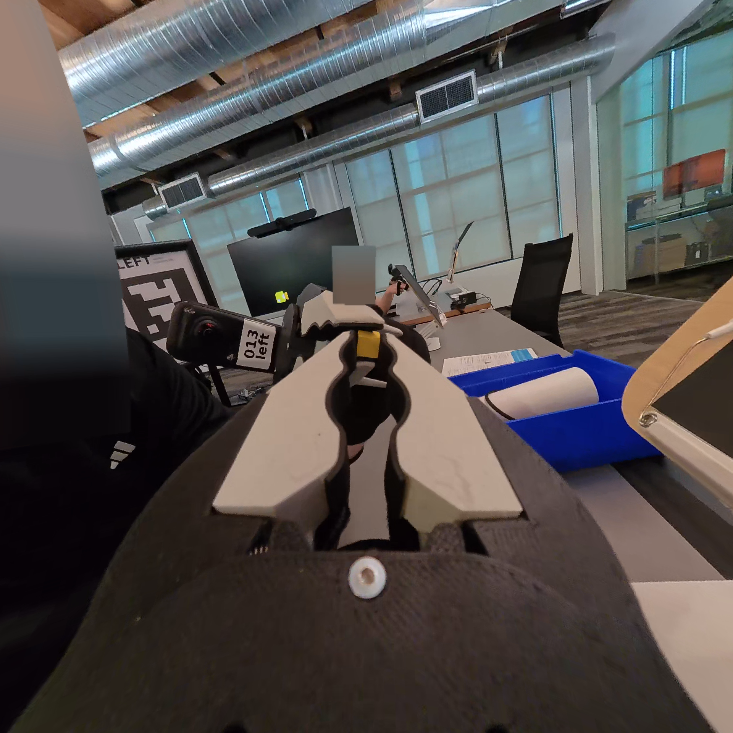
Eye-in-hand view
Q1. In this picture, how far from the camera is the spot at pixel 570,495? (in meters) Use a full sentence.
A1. The z-distance from the camera to the spot at pixel 570,495 is 0.07 m.

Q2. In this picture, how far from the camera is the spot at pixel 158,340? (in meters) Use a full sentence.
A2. The z-distance from the camera to the spot at pixel 158,340 is 0.75 m.

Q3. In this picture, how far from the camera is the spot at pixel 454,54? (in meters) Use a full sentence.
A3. The z-distance from the camera to the spot at pixel 454,54 is 3.31 m.

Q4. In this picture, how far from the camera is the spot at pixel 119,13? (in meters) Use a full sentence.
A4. The z-distance from the camera to the spot at pixel 119,13 is 2.43 m.

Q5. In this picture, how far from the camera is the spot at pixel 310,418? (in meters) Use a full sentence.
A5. The z-distance from the camera to the spot at pixel 310,418 is 0.09 m.

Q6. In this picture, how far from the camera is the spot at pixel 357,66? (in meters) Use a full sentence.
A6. The z-distance from the camera to the spot at pixel 357,66 is 2.65 m.

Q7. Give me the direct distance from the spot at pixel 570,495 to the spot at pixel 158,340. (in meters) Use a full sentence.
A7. The vector from the spot at pixel 570,495 to the spot at pixel 158,340 has a length of 0.88 m.

